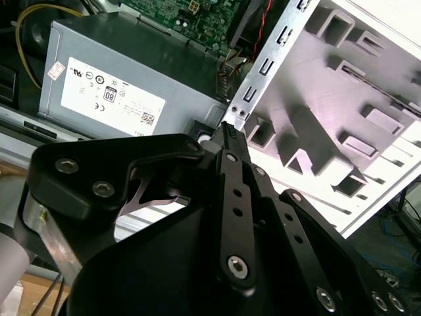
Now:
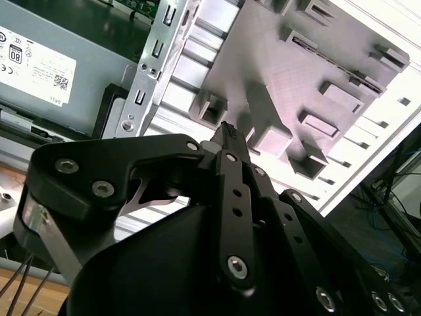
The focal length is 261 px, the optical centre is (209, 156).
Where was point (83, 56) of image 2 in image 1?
[173, 97]
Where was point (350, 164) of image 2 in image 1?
[384, 181]
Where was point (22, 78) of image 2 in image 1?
[111, 115]
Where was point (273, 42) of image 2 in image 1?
[320, 69]
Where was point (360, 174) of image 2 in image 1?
[393, 190]
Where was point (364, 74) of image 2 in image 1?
[406, 99]
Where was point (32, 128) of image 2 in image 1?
hidden
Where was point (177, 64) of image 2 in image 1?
hidden
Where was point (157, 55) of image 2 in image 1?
[248, 100]
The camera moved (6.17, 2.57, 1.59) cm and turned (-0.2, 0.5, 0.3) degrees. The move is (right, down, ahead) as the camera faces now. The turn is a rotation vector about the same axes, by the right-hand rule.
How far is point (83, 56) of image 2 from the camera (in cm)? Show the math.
Match in image 1: (173, 97)
Lens distortion: small
Corrected for the turn = (173, 97) rotated by (0.2, -0.5, -0.3) degrees = (170, 96)
Disparity in x = 170 − 83 = 87 px
Pixels from centre = 170 − 209 = -39 px
Depth = (focal length × move right − pixels from centre × move ahead) ÷ disparity = (261 × 6.17 − (-39) × 1.59) ÷ 87 = (1610.37 − (-62.01)) ÷ 87 = 1672.38 ÷ 87 = 19.2 cm
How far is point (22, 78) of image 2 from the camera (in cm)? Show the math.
Match in image 1: (111, 115)
Lens distortion: small
Corrected for the turn = (111, 115) rotated by (0.2, -0.5, -0.3) degrees = (108, 114)
Disparity in x = 108 − 22 = 86 px
Pixels from centre = 108 − 209 = -101 px
Depth = (focal length × move right − pixels from centre × move ahead) ÷ disparity = (261 × 6.17 − (-101) × 1.59) ÷ 86 = (1610.37 − (-160.59)) ÷ 86 = 1770.96 ÷ 86 = 20.6 cm
